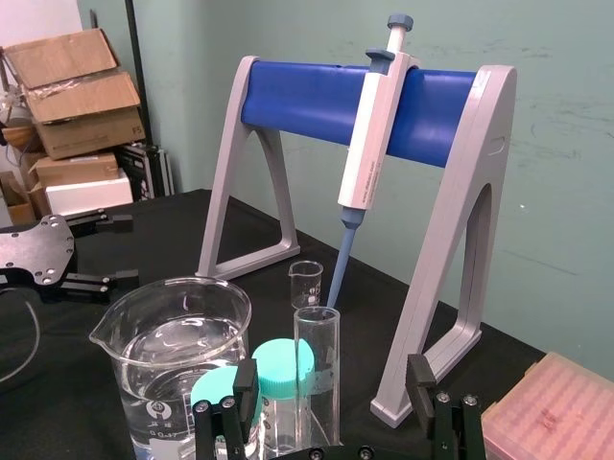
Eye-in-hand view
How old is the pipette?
I can't tell the pipette's age from a photo.
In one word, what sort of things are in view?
Labware
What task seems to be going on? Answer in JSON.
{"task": "handling lab equipment with a robot gripper"}
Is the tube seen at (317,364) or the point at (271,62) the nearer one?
tube seen at (317,364)
